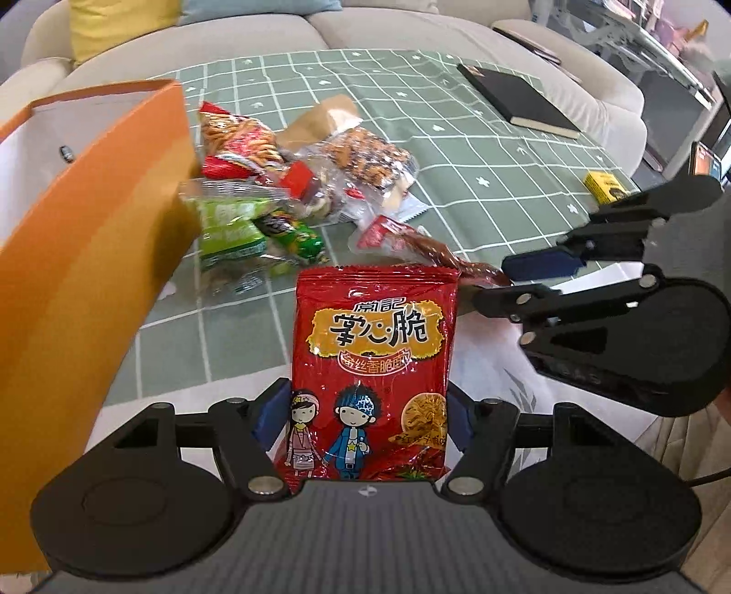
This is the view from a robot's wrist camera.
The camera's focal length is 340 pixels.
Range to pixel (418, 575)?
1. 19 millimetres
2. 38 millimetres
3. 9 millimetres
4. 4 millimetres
2.
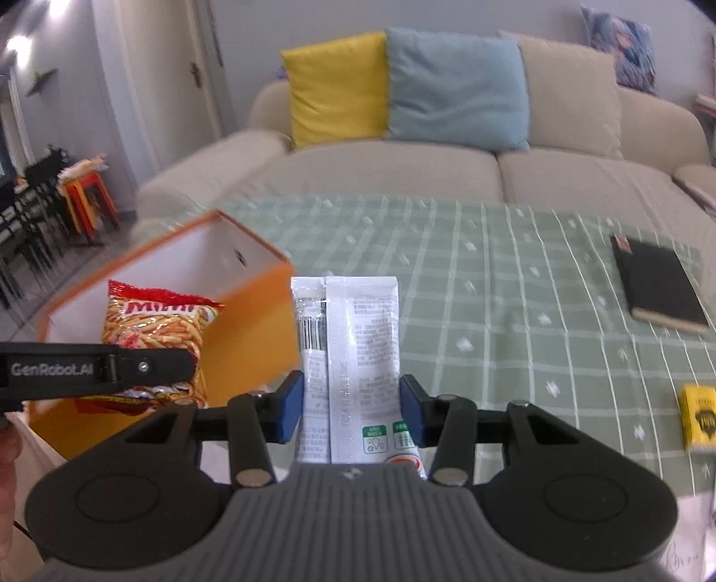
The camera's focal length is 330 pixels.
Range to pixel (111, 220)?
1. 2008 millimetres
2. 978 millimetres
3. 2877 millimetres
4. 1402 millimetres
1.
